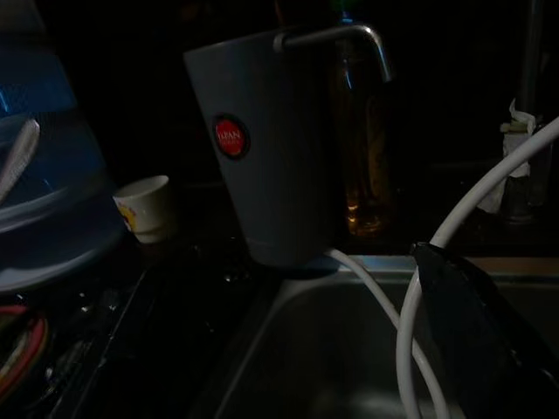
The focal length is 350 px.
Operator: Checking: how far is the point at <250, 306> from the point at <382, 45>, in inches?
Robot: Approx. 10.8 in.
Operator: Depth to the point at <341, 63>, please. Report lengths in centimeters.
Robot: Approx. 34.6 cm.
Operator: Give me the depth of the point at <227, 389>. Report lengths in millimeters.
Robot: Approx. 301 mm.
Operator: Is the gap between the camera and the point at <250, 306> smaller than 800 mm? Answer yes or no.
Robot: Yes.
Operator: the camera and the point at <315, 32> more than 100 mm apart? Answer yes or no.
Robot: Yes.
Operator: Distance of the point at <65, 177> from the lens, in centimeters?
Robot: Approx. 49.4 cm.
